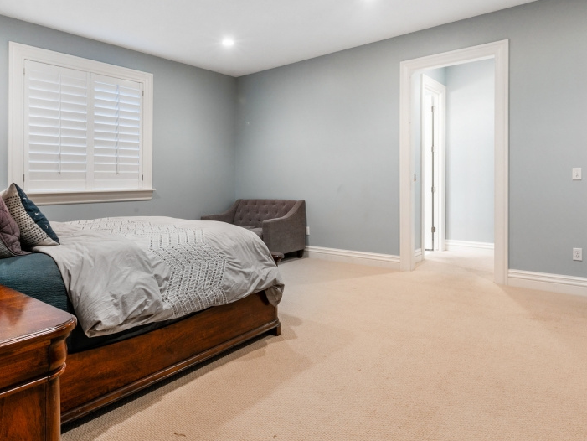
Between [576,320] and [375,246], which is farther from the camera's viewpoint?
[375,246]

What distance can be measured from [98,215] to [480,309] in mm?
3957

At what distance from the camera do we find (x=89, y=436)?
1.54 m

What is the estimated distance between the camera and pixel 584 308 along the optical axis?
3278mm

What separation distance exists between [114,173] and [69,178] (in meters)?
0.52

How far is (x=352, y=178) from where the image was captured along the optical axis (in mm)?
5003

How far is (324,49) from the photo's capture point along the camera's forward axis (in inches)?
192

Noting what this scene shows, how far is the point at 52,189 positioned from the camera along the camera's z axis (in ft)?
13.2

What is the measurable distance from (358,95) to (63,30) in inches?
132

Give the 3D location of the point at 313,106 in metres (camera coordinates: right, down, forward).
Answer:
(0.26, -1.51, 5.28)

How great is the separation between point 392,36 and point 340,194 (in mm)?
1907

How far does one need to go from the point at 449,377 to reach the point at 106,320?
168cm

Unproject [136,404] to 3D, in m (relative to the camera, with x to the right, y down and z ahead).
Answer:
(-0.70, 0.82, 1.77)

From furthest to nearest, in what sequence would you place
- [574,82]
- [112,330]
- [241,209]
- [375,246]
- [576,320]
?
[241,209], [375,246], [574,82], [576,320], [112,330]

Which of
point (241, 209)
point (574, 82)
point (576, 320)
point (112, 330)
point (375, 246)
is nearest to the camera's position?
point (112, 330)

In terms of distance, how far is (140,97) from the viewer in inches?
187

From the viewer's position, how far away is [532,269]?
386cm

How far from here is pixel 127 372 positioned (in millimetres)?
1738

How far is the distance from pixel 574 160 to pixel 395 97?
6.03 feet

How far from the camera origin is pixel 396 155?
4.62 m

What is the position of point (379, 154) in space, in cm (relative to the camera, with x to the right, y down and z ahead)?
(101, -78, 476)

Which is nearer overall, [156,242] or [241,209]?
[156,242]

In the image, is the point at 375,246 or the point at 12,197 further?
the point at 375,246
